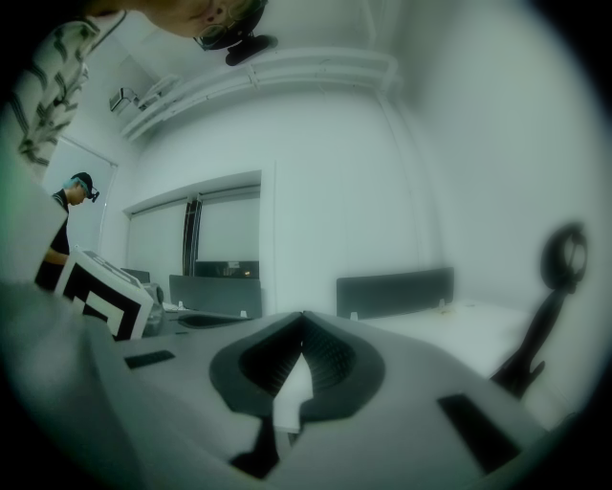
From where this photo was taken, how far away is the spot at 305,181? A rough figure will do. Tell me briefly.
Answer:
0.96 m, roughly.
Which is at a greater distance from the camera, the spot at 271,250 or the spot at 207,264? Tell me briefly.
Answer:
the spot at 207,264
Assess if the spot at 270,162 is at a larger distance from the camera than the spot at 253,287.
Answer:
yes
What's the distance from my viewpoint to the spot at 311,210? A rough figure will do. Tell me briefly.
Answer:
0.93 m or so.
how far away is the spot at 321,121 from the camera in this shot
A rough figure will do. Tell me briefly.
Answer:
Depth: 1.02 m.
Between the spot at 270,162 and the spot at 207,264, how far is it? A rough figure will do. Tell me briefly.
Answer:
Somewhere around 0.98 m.
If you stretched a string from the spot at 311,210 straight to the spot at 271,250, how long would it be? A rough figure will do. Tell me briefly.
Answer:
About 0.37 m, straight-line.
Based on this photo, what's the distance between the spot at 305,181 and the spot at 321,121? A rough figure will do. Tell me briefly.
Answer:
Roughly 0.63 m.
